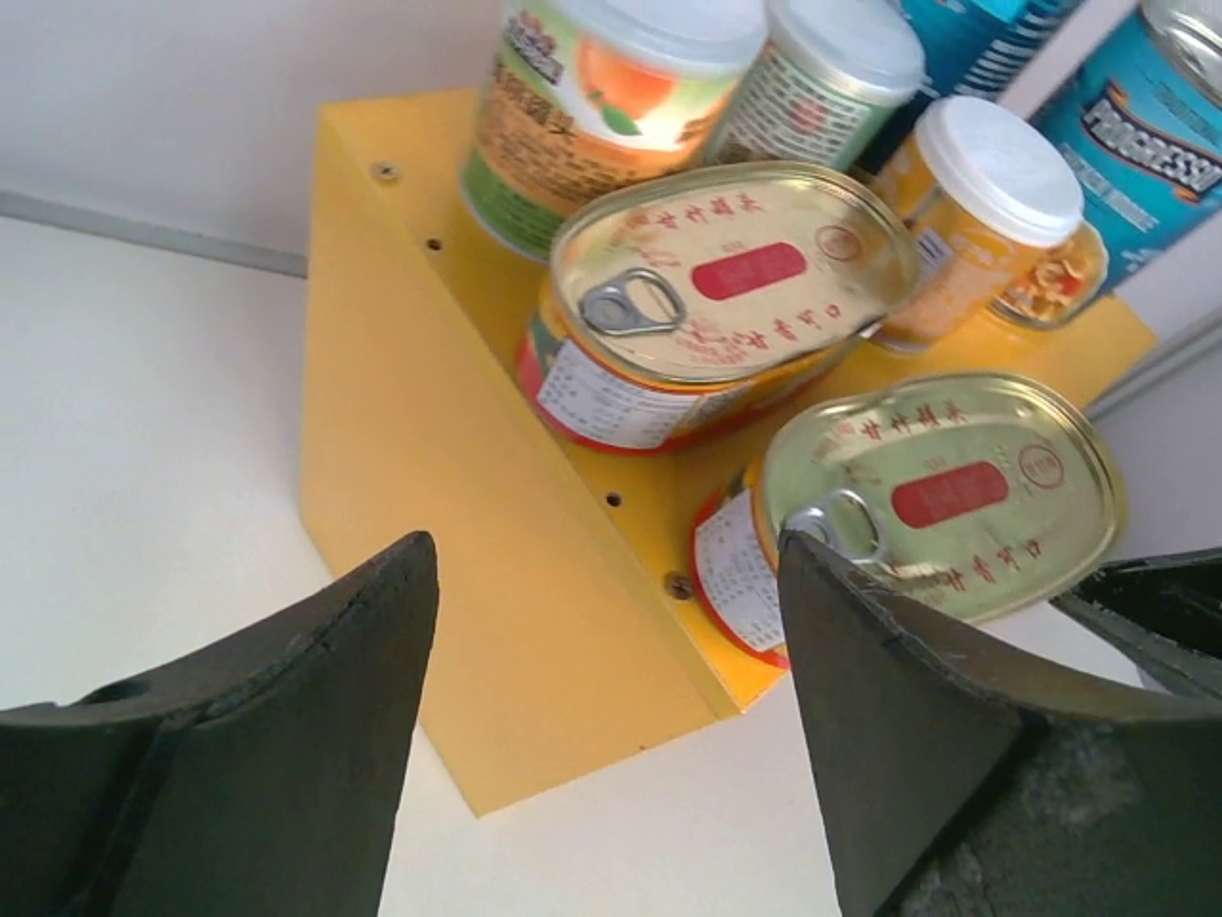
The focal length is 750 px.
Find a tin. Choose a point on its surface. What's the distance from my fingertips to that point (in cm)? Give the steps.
Where the fingertips would meet: pixel (605, 552), depth ≈ 14.9 cm
Tin: pixel (986, 191), depth ≈ 24.5 cm
Ahead = object depth - fingertip depth = 24.5 - 14.9 = 9.6 cm
Right of the fingertips ≈ 12.5 cm
Down from the fingertips ≈ -10.8 cm
Total distance = √(ahead² + right² + down²) = √(9.6² + 12.5² + (-10.8)²) = 19.1 cm
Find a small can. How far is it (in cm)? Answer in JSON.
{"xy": [969, 488], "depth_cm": 21.9}
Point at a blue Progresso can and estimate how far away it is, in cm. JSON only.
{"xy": [982, 42], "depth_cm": 29.5}
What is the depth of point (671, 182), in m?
0.231
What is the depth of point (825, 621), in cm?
11.5
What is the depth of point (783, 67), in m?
0.267
